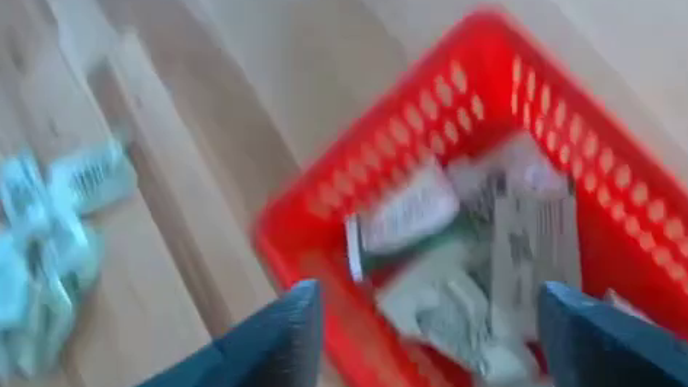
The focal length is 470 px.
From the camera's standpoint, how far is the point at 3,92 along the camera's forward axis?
0.35m

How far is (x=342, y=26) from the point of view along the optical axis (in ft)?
0.80

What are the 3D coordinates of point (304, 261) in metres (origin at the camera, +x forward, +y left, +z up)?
(0.181, 0.014, -0.026)

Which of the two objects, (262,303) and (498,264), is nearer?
(498,264)

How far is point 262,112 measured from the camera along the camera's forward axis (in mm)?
256

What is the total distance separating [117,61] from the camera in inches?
12.09

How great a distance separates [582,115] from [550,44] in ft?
0.23

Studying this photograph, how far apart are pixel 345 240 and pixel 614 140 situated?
0.362 feet

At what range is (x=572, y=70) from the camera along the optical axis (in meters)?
0.19

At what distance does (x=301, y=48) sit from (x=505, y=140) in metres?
0.12

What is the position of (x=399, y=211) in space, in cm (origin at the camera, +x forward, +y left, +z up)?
(18.7, -2.2, -0.7)

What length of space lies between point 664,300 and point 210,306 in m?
0.21

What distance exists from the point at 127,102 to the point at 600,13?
260mm

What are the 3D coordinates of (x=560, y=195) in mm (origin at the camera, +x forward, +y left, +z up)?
(173, -83, -1)

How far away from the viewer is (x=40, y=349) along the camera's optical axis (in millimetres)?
283

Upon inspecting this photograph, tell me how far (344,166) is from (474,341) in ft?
0.27

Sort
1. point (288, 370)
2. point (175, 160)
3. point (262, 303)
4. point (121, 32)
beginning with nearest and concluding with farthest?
point (288, 370), point (262, 303), point (175, 160), point (121, 32)

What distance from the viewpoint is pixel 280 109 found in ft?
0.82

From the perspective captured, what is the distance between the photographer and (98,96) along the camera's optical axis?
1.015ft

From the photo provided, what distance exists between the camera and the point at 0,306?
0.968ft

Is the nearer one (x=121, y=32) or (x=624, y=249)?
(x=624, y=249)

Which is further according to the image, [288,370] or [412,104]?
[412,104]

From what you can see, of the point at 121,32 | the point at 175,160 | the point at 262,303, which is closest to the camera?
the point at 262,303
